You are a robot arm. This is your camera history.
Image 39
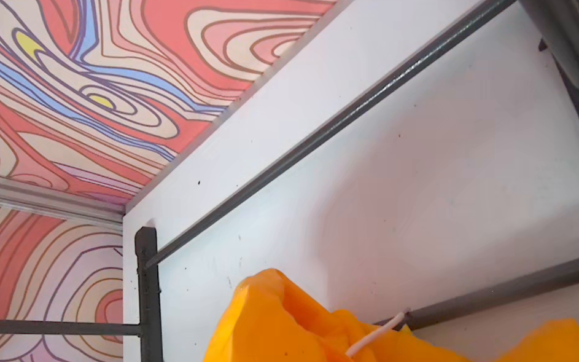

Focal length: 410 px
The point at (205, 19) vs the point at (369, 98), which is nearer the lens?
The point at (369, 98).
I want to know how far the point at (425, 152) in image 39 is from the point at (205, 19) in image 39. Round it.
About 30cm.
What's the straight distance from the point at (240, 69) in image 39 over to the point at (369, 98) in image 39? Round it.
About 23cm.
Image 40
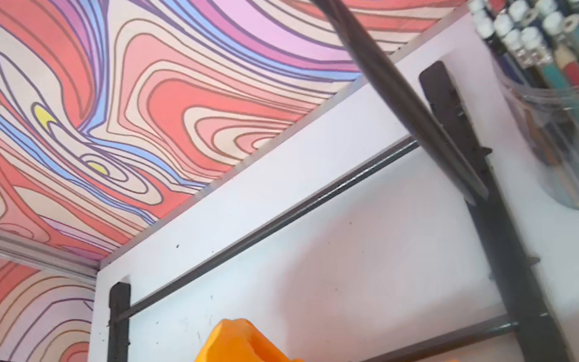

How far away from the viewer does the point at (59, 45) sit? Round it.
About 50cm.
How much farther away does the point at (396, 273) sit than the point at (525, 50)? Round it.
About 19cm.
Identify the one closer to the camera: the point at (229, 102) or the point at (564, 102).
The point at (564, 102).
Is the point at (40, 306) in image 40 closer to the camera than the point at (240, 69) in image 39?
No.
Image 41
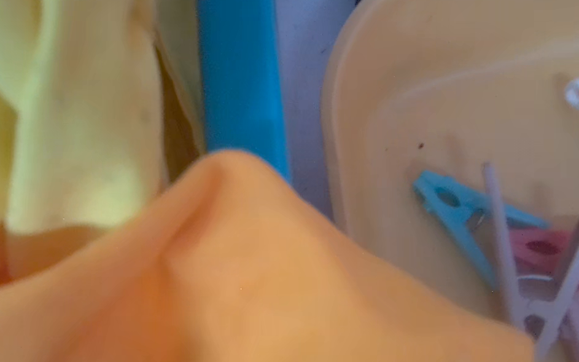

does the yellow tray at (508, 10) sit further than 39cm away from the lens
No.
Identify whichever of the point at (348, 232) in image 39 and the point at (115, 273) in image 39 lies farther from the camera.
The point at (115, 273) in image 39.
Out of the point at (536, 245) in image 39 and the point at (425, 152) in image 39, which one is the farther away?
The point at (425, 152) in image 39.
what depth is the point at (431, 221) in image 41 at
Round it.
About 19cm.
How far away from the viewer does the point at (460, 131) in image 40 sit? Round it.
About 39cm.
